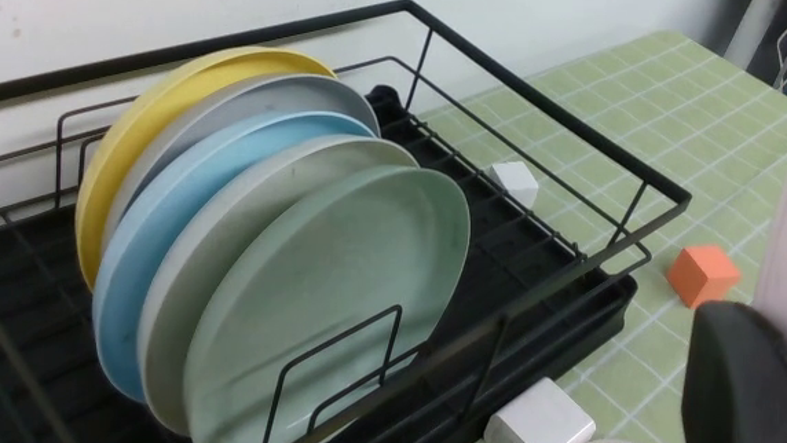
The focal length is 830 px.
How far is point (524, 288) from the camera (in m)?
0.638
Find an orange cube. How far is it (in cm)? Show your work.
Position in the image: (703, 271)
Edges: (675, 294), (727, 255)
Size in the image = √((727 − 675)² + (294 − 255)²) = 65 px
True size ≈ 5.5 cm
Distance from the camera = focal length × true size ÷ size in the image = 830 × 5.5 ÷ 65 = 70.2 cm
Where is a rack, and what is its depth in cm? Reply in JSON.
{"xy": [545, 289], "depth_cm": 47.9}
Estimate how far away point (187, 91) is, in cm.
47.1
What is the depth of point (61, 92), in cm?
56.7
